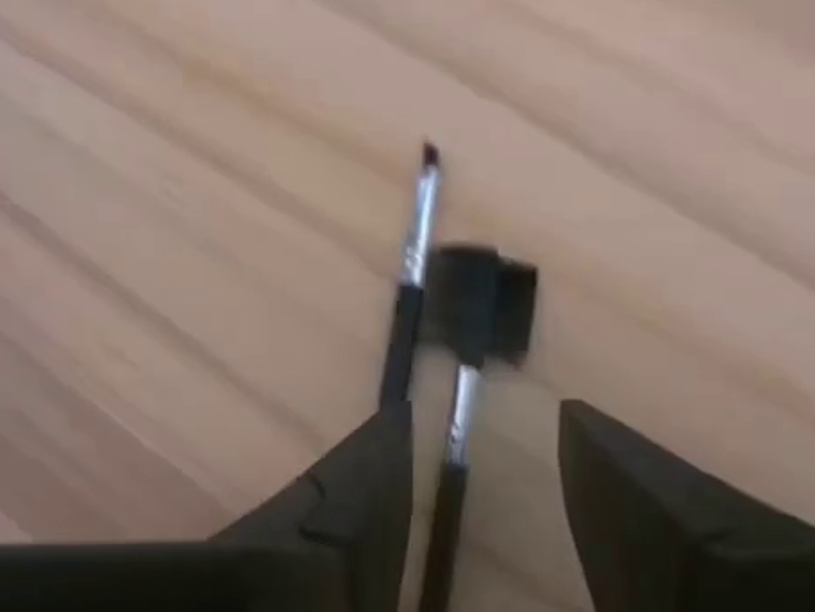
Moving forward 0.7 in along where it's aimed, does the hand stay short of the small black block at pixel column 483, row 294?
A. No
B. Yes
B.
